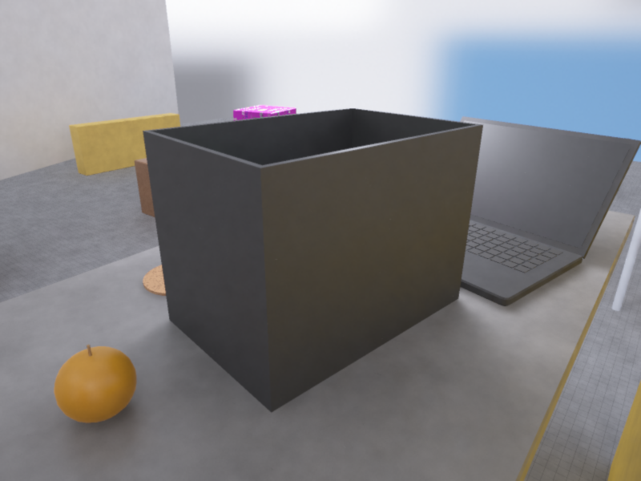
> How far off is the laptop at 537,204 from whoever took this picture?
about 75.7 cm
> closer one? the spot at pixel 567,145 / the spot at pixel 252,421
the spot at pixel 252,421
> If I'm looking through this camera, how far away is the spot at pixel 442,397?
about 42.6 cm
